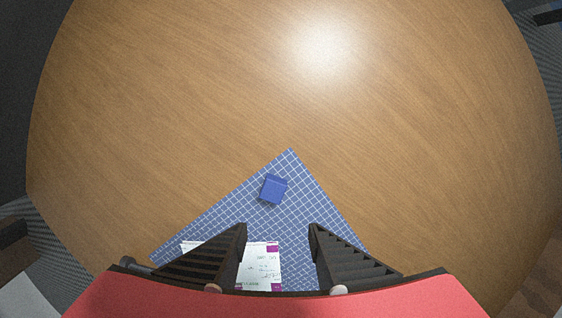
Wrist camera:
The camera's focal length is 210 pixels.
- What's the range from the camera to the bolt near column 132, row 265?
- 273mm
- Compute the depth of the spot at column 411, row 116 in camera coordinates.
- 249mm
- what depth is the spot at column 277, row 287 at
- 289mm
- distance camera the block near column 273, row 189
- 239mm
